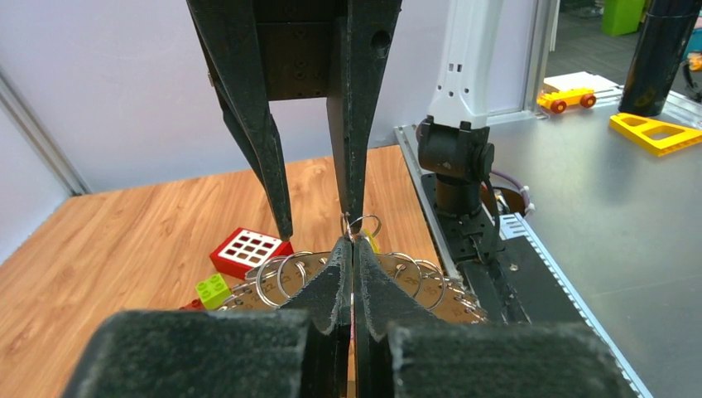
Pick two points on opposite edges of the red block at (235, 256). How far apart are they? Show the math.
True size ≈ 8.6 cm
Opposite edges: (215, 267), (272, 237)
Size in pixels = √((272 − 215)² + (267 − 237)²) = 64 px
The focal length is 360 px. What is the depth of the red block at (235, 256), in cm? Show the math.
Depth = focal length × true size ÷ size in pixels = 360 × 8.6 ÷ 64 = 48.4 cm
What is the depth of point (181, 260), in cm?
54.0
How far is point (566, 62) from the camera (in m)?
3.163
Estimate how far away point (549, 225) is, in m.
0.489
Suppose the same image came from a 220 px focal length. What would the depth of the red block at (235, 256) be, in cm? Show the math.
Depth = focal length × true size ÷ size in pixels = 220 × 8.6 ÷ 64 = 29.6 cm
